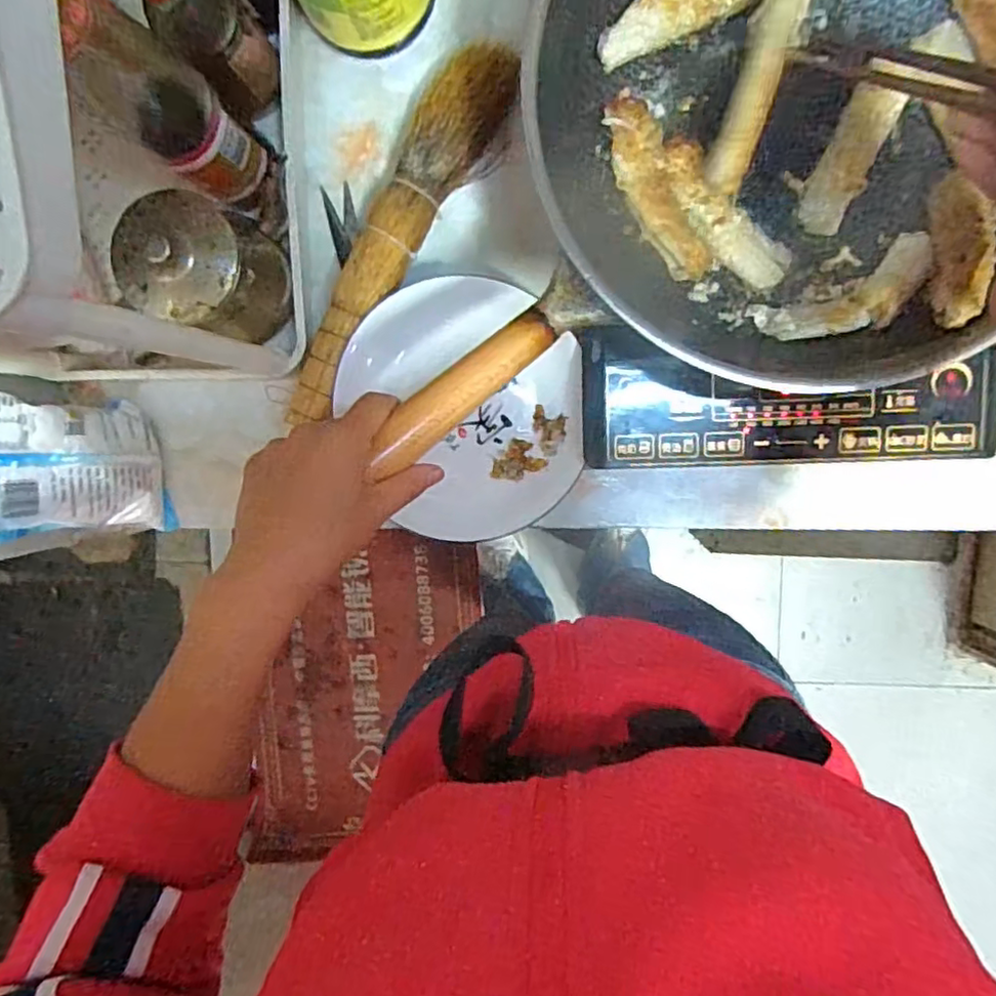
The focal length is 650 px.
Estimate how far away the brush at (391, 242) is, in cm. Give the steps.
Edge pixels: (516, 52), (288, 420)
Actual size parallel to the image plane ~ 32.3 cm
Size in pixels = sqrt((516 - 288)**2 + (420 - 52)**2) = 433 px
Distance from the camera = focal length * actual size / size in pixels = 650 * 32.3 / 433 = 48.5 cm
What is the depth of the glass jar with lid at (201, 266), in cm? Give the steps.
Edge pixels: (110, 265), (290, 265)
Actual size parallel to the image plane ~ 12.3 cm
Size in pixels = 290 - 110 = 180 px
Distance from the camera = focal length * actual size / size in pixels = 650 * 12.3 / 180 = 44.4 cm
